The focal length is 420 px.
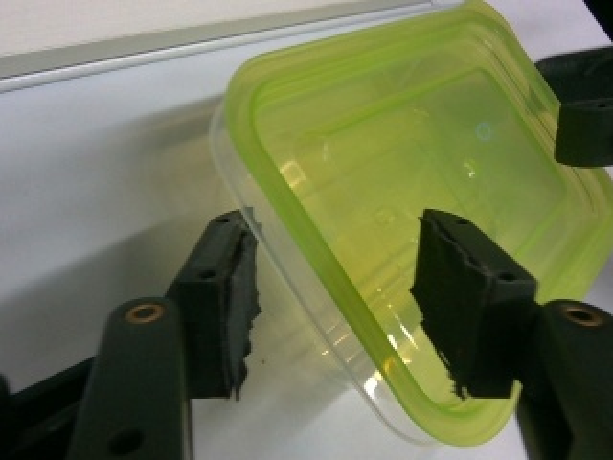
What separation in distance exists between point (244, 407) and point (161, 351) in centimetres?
7.1

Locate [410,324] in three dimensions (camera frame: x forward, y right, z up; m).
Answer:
(0.158, 0.039, -0.036)

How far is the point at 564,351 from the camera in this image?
6.2cm

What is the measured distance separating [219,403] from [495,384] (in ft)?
0.253

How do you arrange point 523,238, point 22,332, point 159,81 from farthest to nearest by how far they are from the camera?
point 523,238
point 159,81
point 22,332

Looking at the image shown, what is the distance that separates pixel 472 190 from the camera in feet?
0.623

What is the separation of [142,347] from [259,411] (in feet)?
0.241

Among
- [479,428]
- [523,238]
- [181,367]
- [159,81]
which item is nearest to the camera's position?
[181,367]

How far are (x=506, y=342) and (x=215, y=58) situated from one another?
0.471 feet

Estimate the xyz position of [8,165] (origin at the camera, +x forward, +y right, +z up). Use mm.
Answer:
(115, -84, 18)

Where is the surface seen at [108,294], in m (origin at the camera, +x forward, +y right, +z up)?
(0.117, -0.056, -0.018)

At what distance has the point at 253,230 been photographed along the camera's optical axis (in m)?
0.092

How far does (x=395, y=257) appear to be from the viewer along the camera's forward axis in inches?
6.53

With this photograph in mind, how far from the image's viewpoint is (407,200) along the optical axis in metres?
0.175

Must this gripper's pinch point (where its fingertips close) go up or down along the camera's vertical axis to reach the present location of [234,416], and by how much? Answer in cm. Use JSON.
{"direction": "down", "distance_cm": 4.7}

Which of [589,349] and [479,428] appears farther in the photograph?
[479,428]

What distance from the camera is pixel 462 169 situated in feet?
0.616

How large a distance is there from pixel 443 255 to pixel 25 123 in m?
0.123

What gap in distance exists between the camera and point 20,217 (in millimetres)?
112

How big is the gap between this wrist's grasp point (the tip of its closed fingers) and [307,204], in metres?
0.043

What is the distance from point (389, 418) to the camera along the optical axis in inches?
5.35

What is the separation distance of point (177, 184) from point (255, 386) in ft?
0.228

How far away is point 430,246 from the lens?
96 mm

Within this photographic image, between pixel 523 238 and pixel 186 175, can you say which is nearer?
pixel 186 175

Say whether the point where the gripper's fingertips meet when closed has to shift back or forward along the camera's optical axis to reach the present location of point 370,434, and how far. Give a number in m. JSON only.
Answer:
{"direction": "forward", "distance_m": 0.026}

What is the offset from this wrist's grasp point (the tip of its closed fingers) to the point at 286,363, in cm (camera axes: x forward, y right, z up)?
(2.1, -1.4, -3.6)
